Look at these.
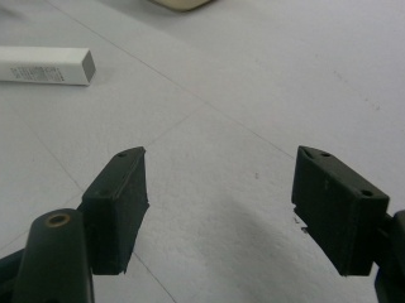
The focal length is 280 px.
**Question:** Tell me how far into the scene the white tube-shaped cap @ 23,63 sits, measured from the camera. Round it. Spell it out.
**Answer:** eighteen centimetres

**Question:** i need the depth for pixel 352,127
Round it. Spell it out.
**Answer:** seventeen centimetres

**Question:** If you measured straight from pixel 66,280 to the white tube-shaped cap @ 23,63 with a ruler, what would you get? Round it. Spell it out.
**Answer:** eighteen centimetres

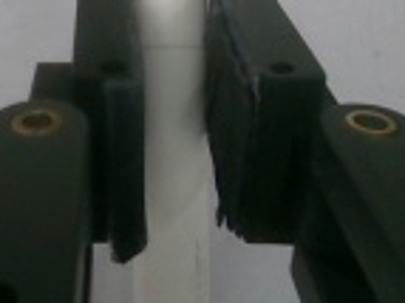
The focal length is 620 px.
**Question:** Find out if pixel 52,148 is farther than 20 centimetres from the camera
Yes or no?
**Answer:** no

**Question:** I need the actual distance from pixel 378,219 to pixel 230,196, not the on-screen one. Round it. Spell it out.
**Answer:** three centimetres

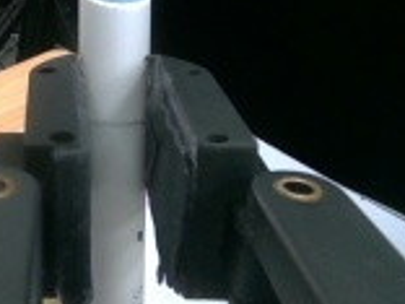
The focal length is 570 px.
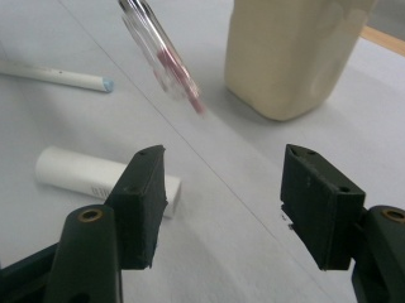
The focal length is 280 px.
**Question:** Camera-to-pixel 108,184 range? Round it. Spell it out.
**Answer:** sixteen centimetres

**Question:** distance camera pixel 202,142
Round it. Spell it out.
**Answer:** twenty-two centimetres

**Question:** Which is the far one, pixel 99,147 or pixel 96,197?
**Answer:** pixel 99,147

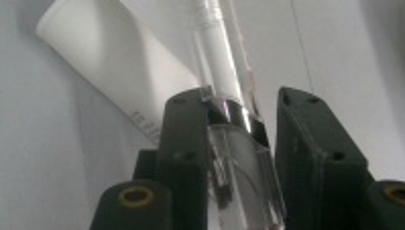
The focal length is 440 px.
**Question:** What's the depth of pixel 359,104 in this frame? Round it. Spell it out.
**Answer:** eighteen centimetres

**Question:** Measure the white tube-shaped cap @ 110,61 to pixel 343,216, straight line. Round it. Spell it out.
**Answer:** eight centimetres

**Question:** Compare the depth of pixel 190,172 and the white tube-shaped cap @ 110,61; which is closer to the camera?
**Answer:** pixel 190,172

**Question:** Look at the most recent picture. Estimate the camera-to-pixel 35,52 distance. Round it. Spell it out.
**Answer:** fourteen centimetres

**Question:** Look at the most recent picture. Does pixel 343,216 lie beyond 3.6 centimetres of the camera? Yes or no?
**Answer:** yes

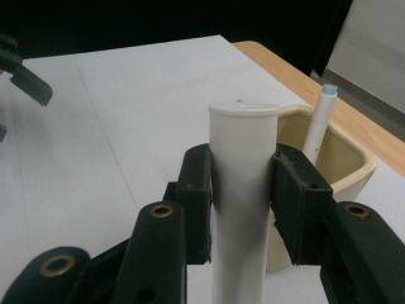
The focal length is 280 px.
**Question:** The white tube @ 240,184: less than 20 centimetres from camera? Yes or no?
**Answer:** yes

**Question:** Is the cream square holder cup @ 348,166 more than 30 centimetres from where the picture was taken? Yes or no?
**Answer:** no

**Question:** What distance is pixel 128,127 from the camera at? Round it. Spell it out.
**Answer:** thirty-five centimetres

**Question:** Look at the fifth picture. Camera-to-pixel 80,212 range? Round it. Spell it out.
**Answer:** thirteen centimetres

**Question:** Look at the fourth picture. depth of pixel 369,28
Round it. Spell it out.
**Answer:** forty-three centimetres

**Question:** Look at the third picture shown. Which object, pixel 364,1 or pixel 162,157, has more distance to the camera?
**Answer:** pixel 364,1

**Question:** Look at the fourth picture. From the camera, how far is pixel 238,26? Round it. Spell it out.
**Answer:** twenty-one centimetres

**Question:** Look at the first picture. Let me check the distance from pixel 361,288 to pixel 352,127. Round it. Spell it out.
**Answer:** nine centimetres

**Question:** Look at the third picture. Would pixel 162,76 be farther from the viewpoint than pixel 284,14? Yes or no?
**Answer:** no

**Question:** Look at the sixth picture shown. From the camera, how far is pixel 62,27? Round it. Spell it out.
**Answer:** seventy-five centimetres

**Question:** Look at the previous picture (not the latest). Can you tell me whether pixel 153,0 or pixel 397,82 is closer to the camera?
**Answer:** pixel 153,0

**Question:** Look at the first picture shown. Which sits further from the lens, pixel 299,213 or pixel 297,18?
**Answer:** pixel 297,18

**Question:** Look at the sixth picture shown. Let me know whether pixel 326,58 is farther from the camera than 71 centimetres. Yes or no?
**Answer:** yes

